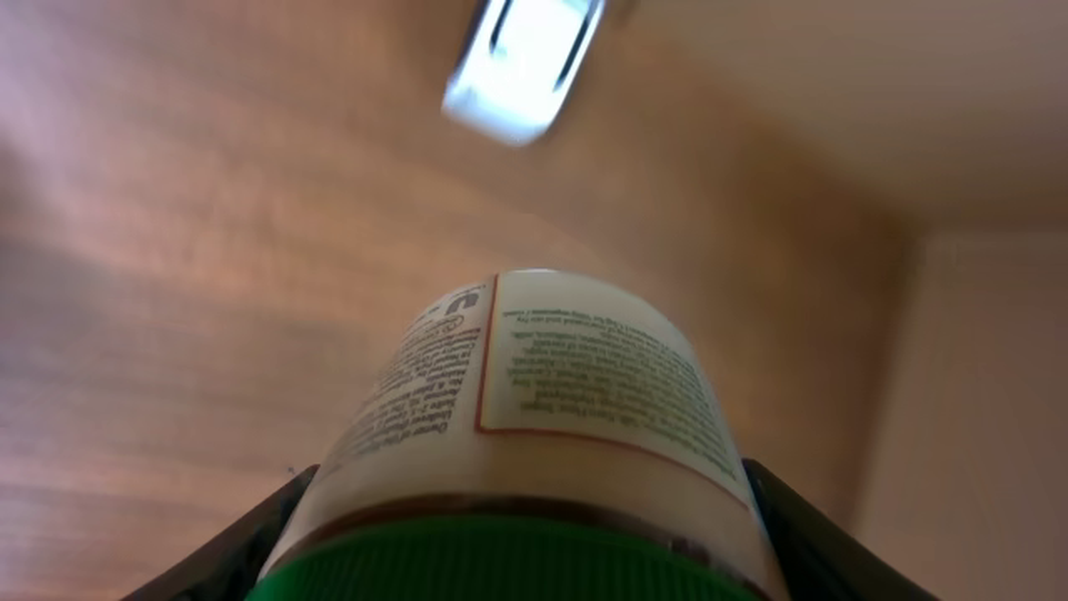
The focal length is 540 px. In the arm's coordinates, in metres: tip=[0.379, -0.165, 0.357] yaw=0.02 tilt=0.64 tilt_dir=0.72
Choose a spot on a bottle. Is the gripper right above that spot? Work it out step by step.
Bottle: at (551, 401)
Going straight down, the gripper lands at: (294, 317)
Gap right in the image ≈ -0.009 m, ignoring height (the point only appears right of the landing spot because of the viewpoint)
Gap up in the image ≈ 0.022 m, ignoring height (the point only appears below the landing spot because of the viewpoint)
Image right, in the arm's axes = (cos(yaw), sin(yaw)) = (cos(0.02), sin(0.02)) = (1.000, 0.020)
Image up, in the arm's axes = (-sin(yaw), cos(yaw)) = (-0.020, 1.000)
Move = gap right × image right + gap up × image up = -0.009 × (1.000, 0.020) + 0.022 × (-0.020, 1.000) = (-0.009, 0.022) m
Target = tip + move = (0.379, -0.165) + (-0.009, 0.022) = (0.370, -0.143) m
Distance to move = √((-0.009)² + 0.022²) = 0.024 m
Lined up (within 0.02 m)? 0.024 ≥ 0.02, so no
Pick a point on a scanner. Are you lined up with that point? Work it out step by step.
Scanner: at (521, 67)
Going straight down, the gripper lands at: (294, 317)
Gap right in the image ≈ 0.165 m
Gap up in the image ≈ 0.202 m
Image right, in the arm's axes = (cos(yaw), sin(yaw)) = (cos(0.02), sin(0.02)) = (1.000, 0.020)
Image up, in the arm's axes = (-sin(yaw), cos(yaw)) = (-0.020, 1.000)
Move = gap right × image right + gap up × image up = 0.165 × (1.000, 0.020) + 0.202 × (-0.020, 1.000) = (0.161, 0.205) m
Target = tip + move = (0.379, -0.165) + (0.161, 0.205) = (0.540, 0.040) m
Distance to move = √(0.161² + 0.205²) = 0.261 m
Lined up (within 0.02 m)? 0.261 ≥ 0.02, so no
